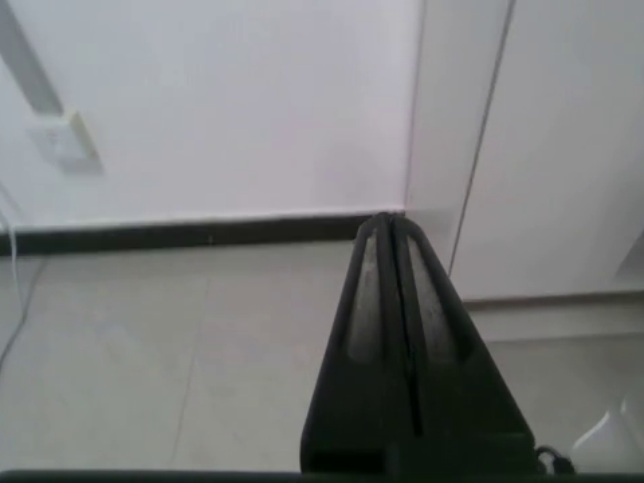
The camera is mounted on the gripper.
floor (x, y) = (x=168, y=362)
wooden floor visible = No.
